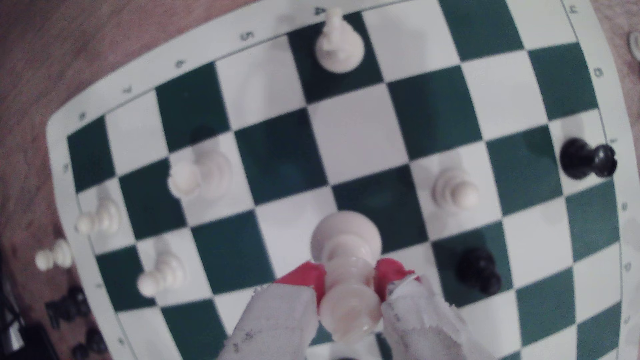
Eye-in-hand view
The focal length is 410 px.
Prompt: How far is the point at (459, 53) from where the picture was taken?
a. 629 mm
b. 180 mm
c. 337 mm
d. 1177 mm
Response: b

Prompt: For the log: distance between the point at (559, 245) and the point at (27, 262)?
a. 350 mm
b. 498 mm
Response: a

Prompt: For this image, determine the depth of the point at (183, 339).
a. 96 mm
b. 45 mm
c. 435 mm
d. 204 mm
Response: d

